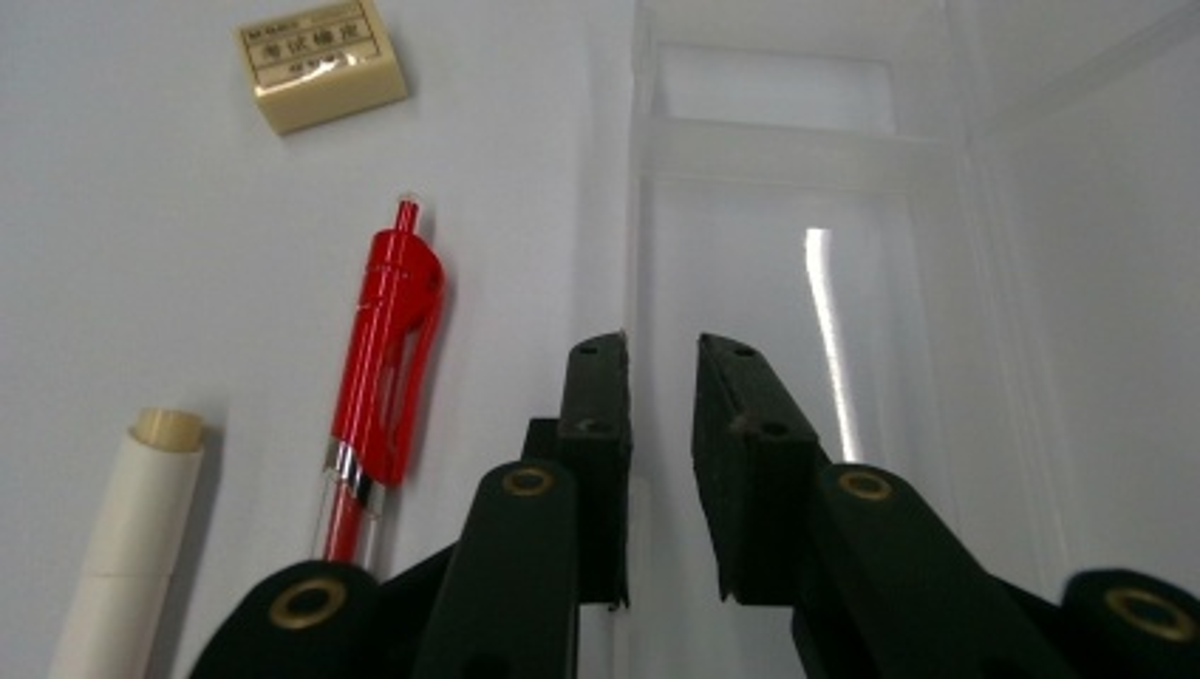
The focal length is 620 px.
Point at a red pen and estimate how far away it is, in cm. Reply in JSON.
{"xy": [397, 315], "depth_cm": 11.8}
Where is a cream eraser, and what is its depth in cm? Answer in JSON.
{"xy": [318, 55], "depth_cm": 13.5}
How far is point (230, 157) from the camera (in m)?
0.140
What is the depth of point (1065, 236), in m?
0.145
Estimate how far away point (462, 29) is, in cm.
15.7
